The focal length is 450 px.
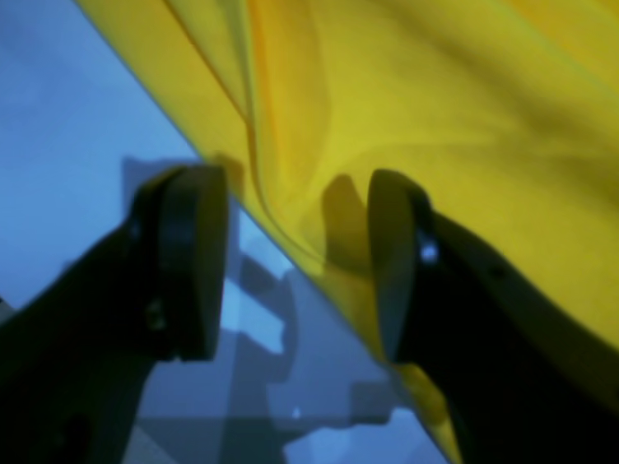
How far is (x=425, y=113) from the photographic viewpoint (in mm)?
142

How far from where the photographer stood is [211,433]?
0.168m

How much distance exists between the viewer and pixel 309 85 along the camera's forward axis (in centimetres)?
14.3

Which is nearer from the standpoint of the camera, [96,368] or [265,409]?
[96,368]

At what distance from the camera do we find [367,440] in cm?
16.3

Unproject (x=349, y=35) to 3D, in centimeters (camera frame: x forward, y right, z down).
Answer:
(14.0, 1.2, -6.0)

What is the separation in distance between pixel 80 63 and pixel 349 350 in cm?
13.5

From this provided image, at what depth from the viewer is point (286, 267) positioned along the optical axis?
155mm

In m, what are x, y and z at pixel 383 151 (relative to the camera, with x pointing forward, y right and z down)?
(0.145, 0.023, -0.025)

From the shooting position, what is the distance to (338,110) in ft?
0.471

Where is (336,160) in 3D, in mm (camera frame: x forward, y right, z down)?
(146, 8, -23)

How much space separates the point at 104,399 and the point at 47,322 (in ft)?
0.057

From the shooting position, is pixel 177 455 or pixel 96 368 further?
pixel 177 455

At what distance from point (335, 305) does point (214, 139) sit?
68 mm

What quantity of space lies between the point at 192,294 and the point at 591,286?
12.7 centimetres

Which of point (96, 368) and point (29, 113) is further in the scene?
point (29, 113)

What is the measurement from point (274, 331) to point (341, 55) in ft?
0.310

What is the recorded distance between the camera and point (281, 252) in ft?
0.507

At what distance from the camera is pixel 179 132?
150 millimetres

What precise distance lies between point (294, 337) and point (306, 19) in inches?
4.14

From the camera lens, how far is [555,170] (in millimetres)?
141
